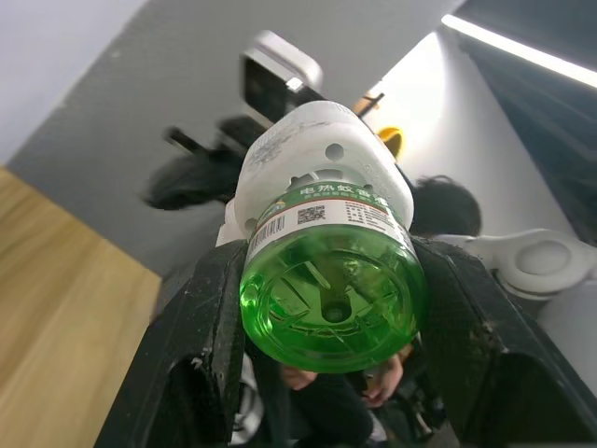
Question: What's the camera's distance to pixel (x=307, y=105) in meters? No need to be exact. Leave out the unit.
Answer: 0.13

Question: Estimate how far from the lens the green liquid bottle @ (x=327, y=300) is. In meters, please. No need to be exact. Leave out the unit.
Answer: 0.08

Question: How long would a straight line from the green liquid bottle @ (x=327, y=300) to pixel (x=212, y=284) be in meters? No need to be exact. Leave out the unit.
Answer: 0.03

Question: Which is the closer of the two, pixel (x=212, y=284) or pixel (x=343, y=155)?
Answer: pixel (x=212, y=284)

